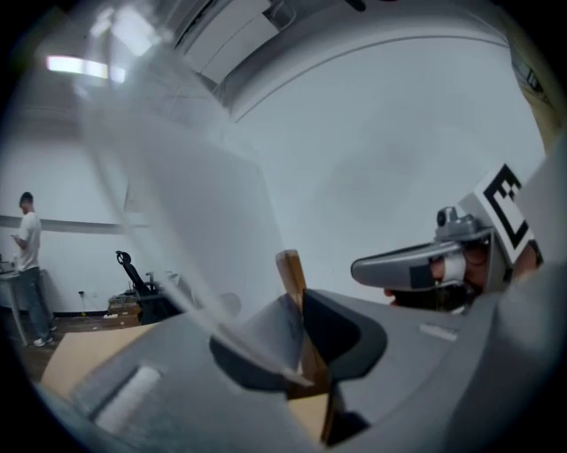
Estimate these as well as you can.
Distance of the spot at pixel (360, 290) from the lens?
0.395m.

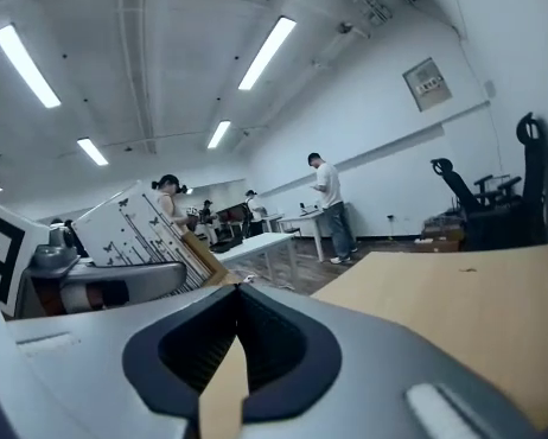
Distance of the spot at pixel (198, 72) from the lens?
2.076m.

